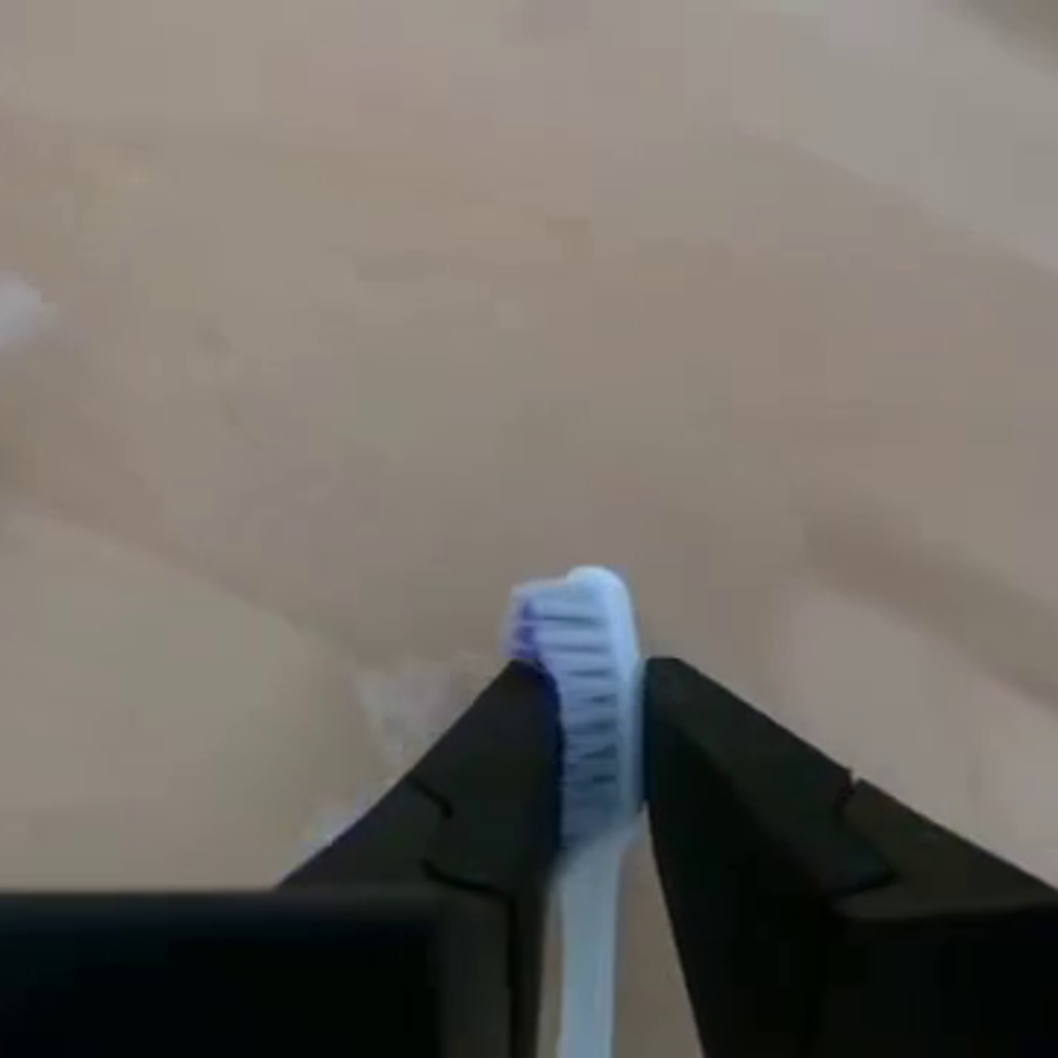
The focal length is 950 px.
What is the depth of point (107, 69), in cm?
13.5
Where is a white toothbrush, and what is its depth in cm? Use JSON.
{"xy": [577, 662], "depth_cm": 10.3}
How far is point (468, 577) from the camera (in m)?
0.124
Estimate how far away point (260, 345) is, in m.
0.128
